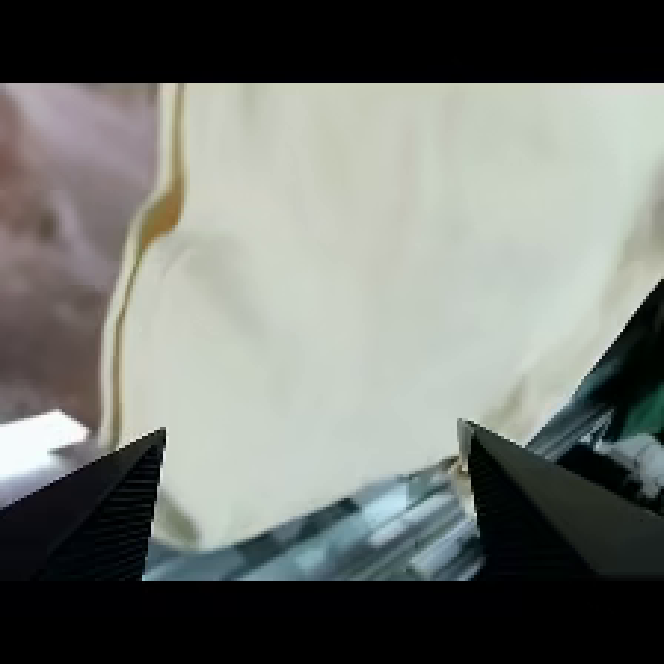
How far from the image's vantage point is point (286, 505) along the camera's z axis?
0.428 meters

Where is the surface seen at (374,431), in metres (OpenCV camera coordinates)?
(0.043, 0.058, 0.467)

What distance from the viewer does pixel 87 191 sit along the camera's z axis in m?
0.237

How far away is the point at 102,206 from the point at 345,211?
132 mm

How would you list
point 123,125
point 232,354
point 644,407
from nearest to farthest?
point 123,125
point 232,354
point 644,407

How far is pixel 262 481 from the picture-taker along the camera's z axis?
1.296 ft

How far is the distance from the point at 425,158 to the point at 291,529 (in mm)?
247

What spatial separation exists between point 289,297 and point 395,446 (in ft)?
0.667

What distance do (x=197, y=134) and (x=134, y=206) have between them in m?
0.035

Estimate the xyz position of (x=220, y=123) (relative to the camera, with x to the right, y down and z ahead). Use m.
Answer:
(-0.033, -0.082, 0.264)

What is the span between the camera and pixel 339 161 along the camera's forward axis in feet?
1.055

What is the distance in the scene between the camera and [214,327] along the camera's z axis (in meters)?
0.311

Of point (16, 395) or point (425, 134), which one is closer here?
point (16, 395)

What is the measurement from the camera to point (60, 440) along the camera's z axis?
0.280 metres

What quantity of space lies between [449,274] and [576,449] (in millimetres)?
523

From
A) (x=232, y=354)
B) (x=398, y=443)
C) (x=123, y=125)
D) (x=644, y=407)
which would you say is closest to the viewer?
(x=123, y=125)

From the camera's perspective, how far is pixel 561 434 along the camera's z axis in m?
0.868

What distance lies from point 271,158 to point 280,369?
112mm

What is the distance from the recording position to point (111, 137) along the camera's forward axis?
9.23 inches

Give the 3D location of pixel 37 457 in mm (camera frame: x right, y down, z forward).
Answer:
(-106, 44, 276)

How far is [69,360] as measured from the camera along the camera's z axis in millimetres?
265

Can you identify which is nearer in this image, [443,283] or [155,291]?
[155,291]

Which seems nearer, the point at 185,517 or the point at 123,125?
the point at 123,125
